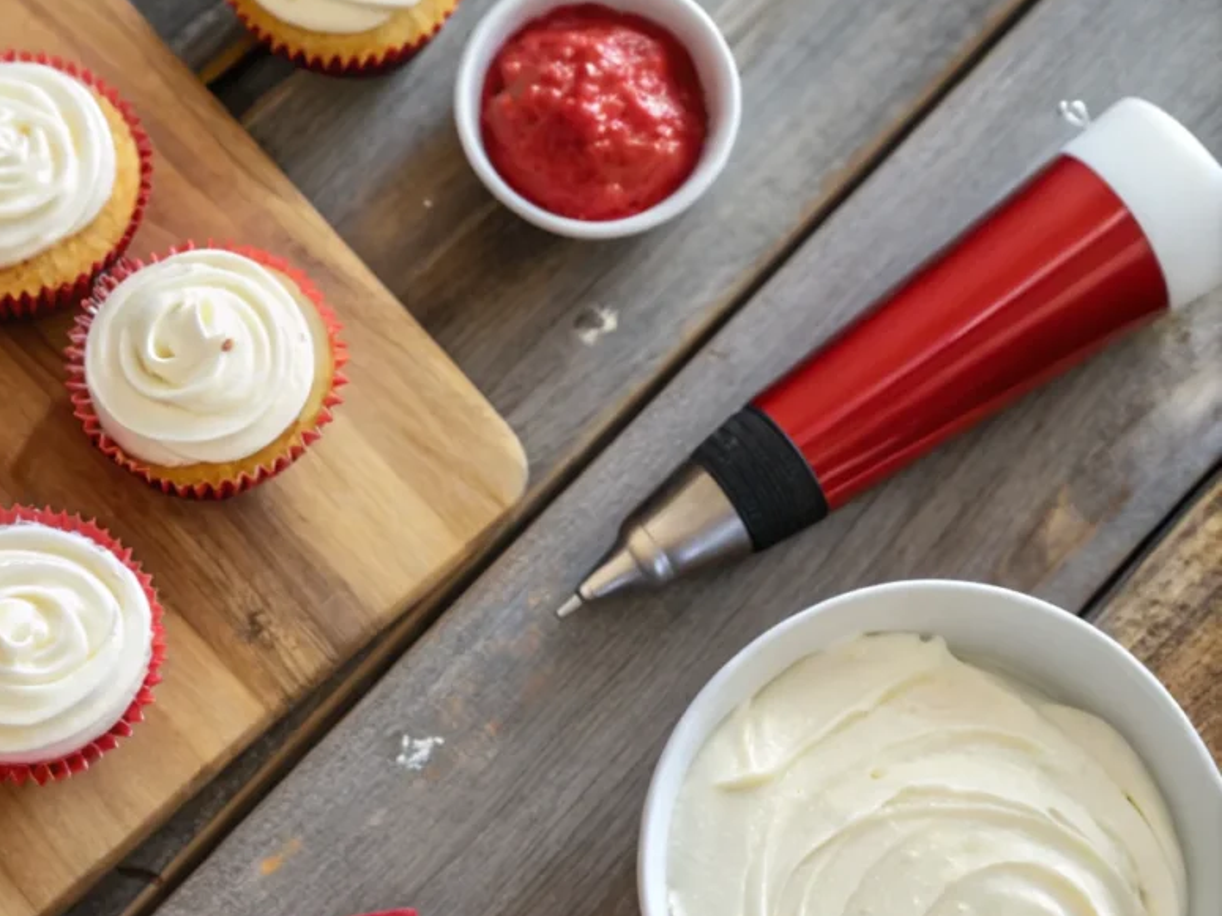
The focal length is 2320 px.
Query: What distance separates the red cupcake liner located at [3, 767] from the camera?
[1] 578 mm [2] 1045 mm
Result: [1]
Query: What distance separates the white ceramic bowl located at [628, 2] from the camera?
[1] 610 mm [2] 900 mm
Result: [1]
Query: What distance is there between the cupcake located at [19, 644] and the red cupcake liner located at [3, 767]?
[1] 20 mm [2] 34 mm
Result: [2]
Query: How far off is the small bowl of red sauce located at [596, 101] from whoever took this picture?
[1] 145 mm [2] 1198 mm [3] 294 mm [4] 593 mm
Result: [4]
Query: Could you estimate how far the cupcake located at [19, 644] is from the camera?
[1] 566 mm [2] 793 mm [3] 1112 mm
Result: [1]
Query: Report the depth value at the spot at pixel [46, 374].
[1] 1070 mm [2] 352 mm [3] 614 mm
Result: [3]
